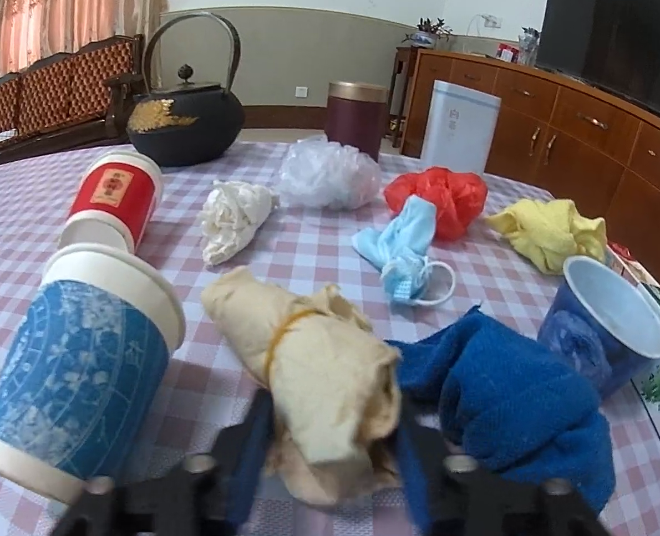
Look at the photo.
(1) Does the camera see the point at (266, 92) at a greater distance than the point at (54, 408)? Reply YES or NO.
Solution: YES
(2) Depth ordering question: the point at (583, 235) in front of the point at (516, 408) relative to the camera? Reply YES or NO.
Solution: NO
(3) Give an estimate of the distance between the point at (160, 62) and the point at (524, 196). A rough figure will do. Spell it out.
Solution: ninety-nine inches
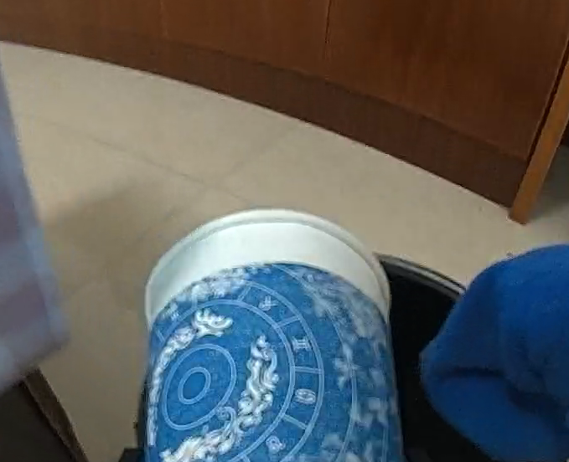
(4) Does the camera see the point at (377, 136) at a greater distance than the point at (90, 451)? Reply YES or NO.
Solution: YES
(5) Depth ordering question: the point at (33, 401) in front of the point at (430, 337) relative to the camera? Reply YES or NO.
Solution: YES
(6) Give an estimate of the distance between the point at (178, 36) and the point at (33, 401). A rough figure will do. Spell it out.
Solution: thirty-eight inches
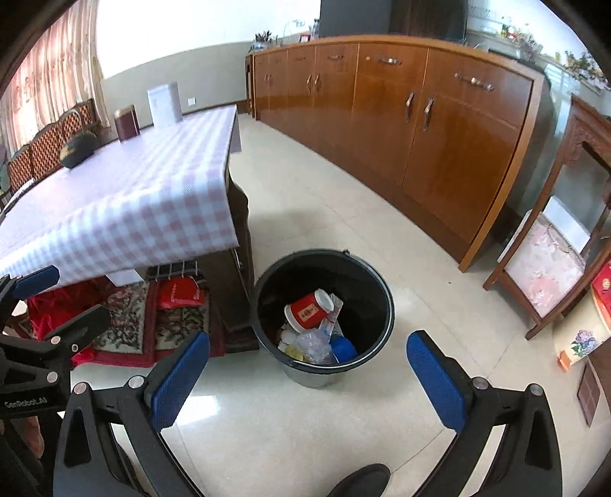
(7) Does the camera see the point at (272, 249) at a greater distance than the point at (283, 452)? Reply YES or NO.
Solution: YES
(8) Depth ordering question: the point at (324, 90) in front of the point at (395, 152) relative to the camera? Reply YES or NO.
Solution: NO
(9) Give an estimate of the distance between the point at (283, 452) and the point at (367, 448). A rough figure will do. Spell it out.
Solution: seven inches
